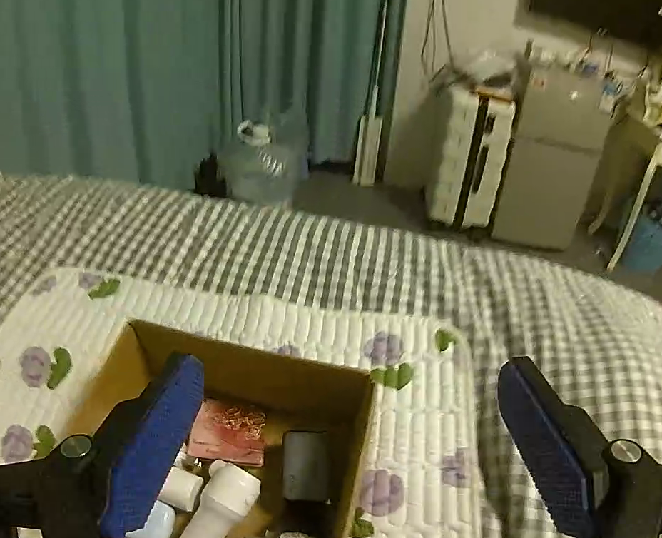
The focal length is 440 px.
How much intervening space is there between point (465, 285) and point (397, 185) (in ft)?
5.931

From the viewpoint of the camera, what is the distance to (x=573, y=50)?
1.613 meters

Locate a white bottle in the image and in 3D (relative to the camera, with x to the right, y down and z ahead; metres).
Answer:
(218, 507), at (-0.094, 0.199, 0.319)

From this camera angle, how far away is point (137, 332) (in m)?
0.365

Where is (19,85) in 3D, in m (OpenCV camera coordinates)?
(-0.899, -0.498, 0.944)

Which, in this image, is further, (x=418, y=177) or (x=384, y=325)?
(x=418, y=177)

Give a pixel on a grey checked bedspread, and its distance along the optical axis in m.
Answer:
[566,330], 0.447 m

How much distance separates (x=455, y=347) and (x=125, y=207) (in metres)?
0.508

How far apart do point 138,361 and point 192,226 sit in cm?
27.4

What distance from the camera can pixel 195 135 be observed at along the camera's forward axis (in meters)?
2.027

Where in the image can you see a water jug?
(260,166)

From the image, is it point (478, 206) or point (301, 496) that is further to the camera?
point (478, 206)

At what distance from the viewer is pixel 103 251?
54.9cm

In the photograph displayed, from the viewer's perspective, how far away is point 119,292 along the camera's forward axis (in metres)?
0.505

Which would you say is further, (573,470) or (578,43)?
(578,43)

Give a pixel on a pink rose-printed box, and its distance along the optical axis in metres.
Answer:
[228,424], 0.394 metres

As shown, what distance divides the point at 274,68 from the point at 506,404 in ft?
7.409

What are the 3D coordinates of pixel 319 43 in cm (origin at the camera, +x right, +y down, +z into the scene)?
(-6.7, -108.8, 194.3)

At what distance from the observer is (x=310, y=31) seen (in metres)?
1.934

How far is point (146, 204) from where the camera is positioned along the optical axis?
0.635 m

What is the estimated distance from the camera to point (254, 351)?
1.130ft

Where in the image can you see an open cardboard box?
(357, 444)
